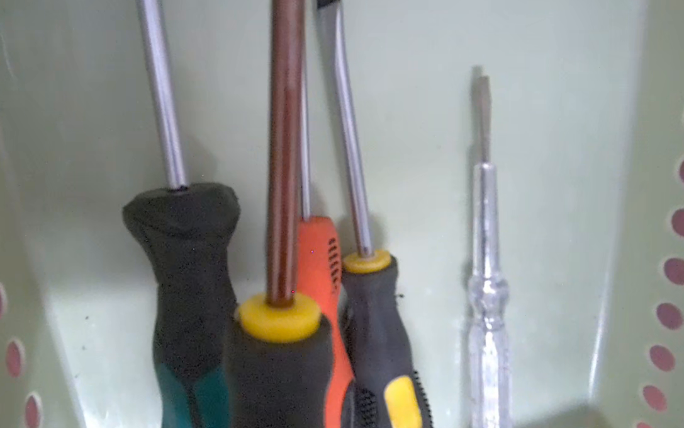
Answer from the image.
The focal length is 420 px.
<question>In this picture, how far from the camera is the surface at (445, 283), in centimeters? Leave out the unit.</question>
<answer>15.3</answer>
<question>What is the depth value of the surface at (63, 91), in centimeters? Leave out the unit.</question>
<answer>10.2</answer>
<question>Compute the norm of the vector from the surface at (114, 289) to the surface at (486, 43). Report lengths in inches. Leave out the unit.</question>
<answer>5.2</answer>
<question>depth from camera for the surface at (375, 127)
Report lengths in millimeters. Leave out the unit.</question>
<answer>132</answer>
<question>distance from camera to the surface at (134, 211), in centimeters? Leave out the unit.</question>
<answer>9.7</answer>
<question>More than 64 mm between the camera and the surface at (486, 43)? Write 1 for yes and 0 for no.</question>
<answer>1</answer>
